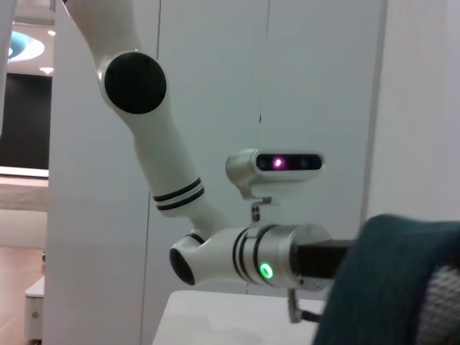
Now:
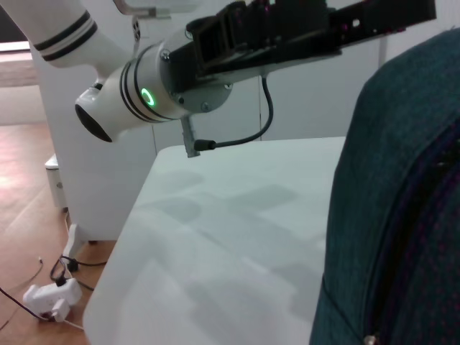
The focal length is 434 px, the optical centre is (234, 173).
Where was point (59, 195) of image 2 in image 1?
[31, 325]
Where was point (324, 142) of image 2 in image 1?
[317, 300]
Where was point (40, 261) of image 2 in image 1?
out of view
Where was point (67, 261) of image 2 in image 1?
out of view
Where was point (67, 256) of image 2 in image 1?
out of view
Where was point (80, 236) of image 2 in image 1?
out of view
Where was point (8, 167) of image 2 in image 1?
out of view
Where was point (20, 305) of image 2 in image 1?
out of view
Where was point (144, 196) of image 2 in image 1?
[162, 332]
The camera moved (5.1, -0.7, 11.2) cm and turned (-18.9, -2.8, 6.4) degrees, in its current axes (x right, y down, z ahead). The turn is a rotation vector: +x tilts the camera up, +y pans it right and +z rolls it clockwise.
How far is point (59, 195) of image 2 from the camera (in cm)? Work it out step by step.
Match in image 1: (31, 325)
Lens distortion: small
Corrected for the turn = (31, 325) rotated by (18.9, 2.8, -6.4) degrees = (77, 193)
Shift in x = 77 - 59 = 18 px
Pixels from centre = 77 - 234 = -157 px
Depth = (focal length * move right - pixels from centre * move ahead) / shift = (434 * 5.1 - (-157) * 11.2) / 18 = (2213.4 - (-1758.4)) / 18 = 3971.8 / 18 = 220.7 cm
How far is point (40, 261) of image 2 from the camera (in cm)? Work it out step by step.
Match in image 1: out of view, so can't triangulate
Depth by eye ≈ 186.8 cm
